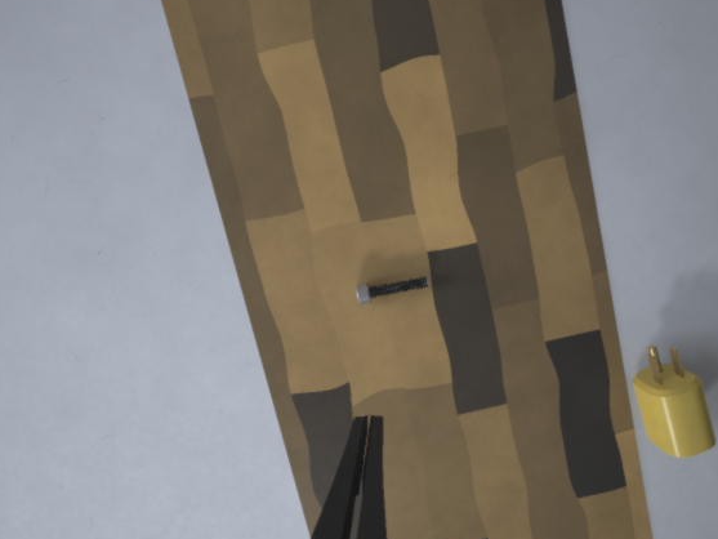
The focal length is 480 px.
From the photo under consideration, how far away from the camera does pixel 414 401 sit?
11.16 inches

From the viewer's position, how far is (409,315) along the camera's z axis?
27.7 cm

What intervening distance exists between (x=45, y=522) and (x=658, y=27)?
1.499ft

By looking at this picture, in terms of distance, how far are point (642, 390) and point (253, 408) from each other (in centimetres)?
22.6

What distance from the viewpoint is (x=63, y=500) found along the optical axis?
0.306m

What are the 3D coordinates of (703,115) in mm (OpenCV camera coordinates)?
(199, -89, 252)

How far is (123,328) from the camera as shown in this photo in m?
0.290

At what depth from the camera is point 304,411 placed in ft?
0.947

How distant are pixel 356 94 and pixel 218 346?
0.163 m

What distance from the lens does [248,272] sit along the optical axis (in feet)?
0.921

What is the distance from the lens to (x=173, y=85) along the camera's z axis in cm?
27.1

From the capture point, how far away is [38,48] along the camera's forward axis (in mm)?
274

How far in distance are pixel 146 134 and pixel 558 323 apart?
25.6 centimetres

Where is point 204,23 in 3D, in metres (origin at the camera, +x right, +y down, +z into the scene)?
(-0.080, -0.130, 0.266)
